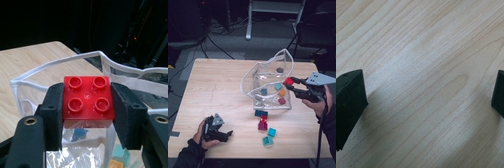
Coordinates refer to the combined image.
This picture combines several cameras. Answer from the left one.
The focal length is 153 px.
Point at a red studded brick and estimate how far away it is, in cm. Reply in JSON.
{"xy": [87, 102], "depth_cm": 9.7}
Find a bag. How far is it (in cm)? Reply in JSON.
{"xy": [108, 69], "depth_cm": 29.8}
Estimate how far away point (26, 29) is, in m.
1.444
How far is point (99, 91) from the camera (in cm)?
10.3
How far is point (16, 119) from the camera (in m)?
0.357
